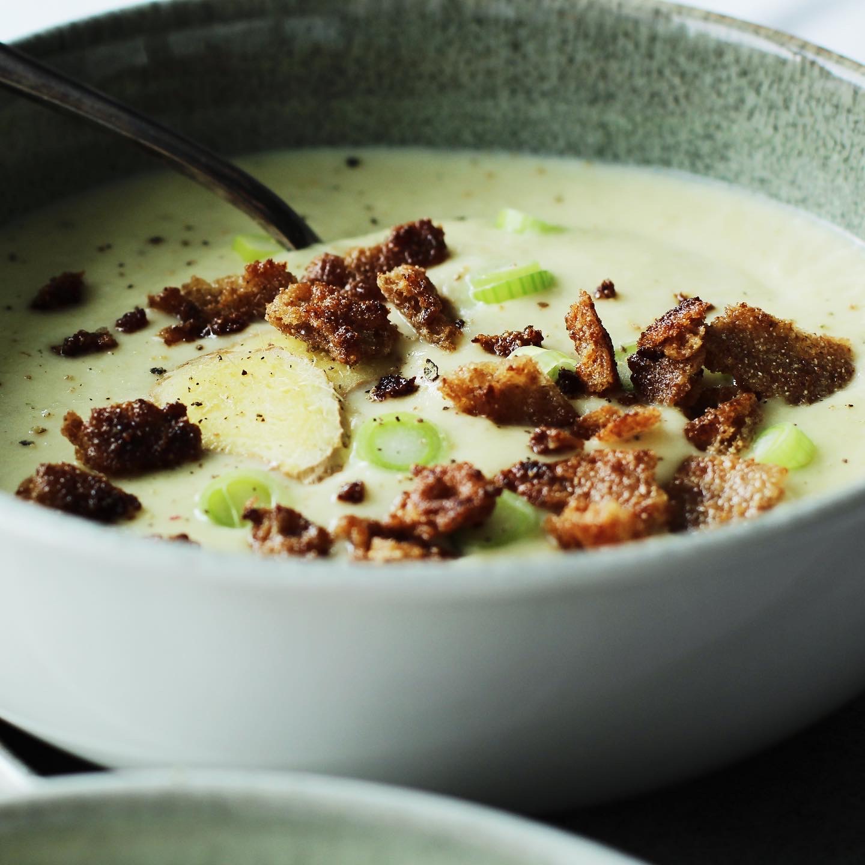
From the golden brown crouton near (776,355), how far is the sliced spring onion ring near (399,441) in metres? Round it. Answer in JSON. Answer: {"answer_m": 0.07}
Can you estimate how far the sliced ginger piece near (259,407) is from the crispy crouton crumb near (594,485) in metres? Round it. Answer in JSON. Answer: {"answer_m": 0.06}
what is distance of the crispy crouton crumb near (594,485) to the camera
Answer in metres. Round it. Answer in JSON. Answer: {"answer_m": 0.29}
